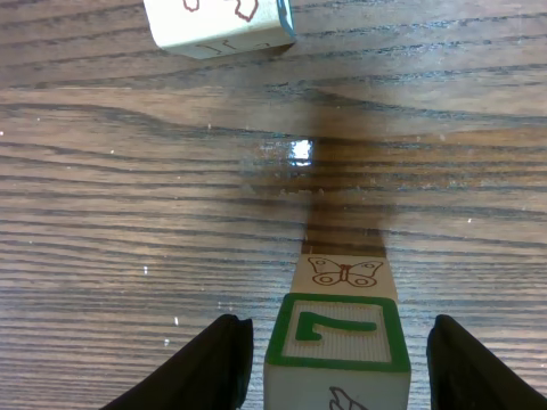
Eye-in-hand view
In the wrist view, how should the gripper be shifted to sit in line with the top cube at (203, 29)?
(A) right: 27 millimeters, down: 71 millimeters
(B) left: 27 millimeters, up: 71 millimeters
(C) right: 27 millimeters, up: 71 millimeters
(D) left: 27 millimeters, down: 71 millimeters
(B) left: 27 millimeters, up: 71 millimeters
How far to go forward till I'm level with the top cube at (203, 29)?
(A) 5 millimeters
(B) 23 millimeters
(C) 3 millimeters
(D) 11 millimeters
(B) 23 millimeters
